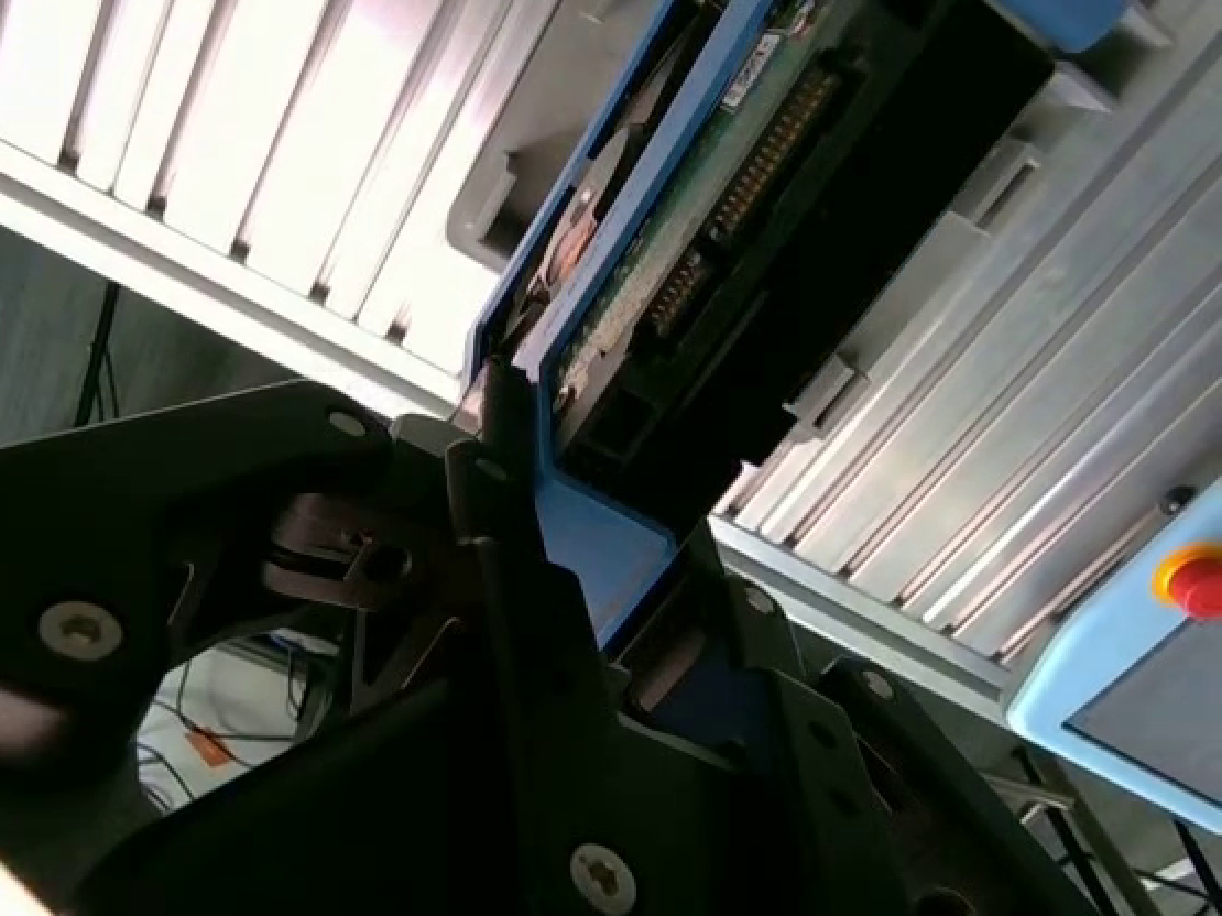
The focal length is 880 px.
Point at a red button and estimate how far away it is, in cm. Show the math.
Position in the image: (1194, 584)
Edges: (1194, 560), (1194, 617)
Size in the image = 617 - 560 = 57 px
Actual size ~ 2.8 cm
Distance = focal length * actual size / size in the image = 880 * 2.8 / 57 = 43.2 cm
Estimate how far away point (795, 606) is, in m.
0.494
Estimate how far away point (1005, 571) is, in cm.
48.5
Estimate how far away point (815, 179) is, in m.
0.112
